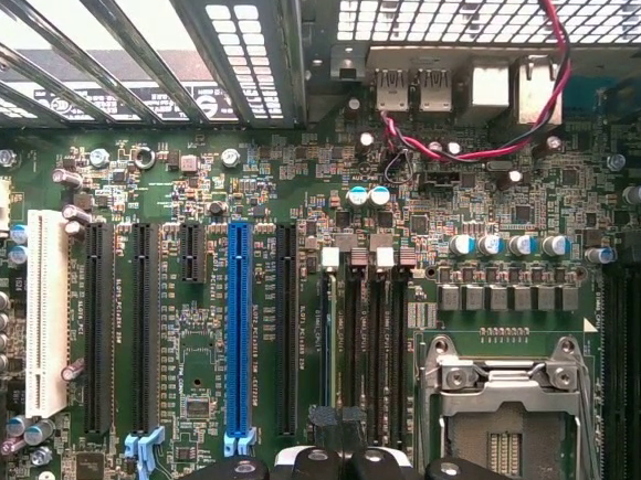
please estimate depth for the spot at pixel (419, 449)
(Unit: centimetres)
I'd estimate 18.8 cm.
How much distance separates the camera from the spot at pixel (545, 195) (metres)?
Maybe 0.195 m.
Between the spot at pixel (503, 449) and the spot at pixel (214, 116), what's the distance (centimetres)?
I get 19.4 cm.
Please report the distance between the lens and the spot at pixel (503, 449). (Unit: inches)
Its depth is about 7.4 in.
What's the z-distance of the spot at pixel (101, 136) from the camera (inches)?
Depth: 7.7 in.
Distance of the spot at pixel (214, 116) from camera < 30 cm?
yes
